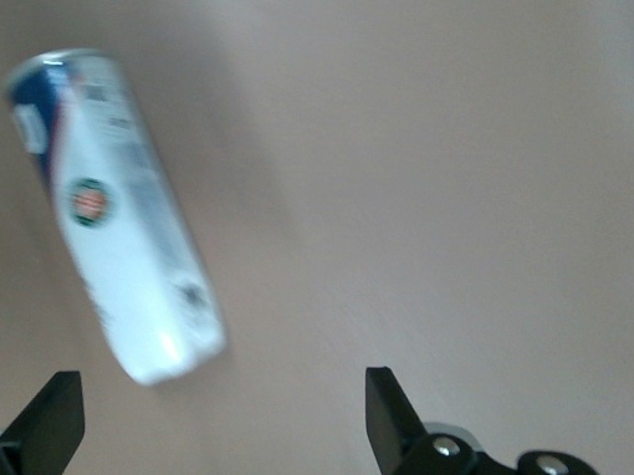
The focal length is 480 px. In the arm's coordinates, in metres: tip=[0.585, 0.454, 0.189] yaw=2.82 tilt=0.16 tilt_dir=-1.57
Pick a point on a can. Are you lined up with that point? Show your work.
Can: at (117, 219)
Spot straight below the gripper: (253, 289)
Gap right in the image ≈ -0.074 m
Gap up in the image ≈ 0.053 m
Image right, in the arm's axes = (cos(yaw), sin(yaw)) = (cos(2.82), sin(2.82)) = (-0.949, 0.316)
Image up, in the arm's axes = (-sin(yaw), cos(yaw)) = (-0.316, -0.949)
Move = gap right × image right + gap up × image up = -0.074 × (-0.949, 0.316) + 0.053 × (-0.316, -0.949) = (0.053, -0.074) m
Goal = tip + move = (0.585, 0.454) + (0.053, -0.074) = (0.638, 0.380) m
Length of the move = √(0.053² + (-0.074)²) = 0.091 m
Lined up (within 0.02 m)? 0.091 ≥ 0.02, so no
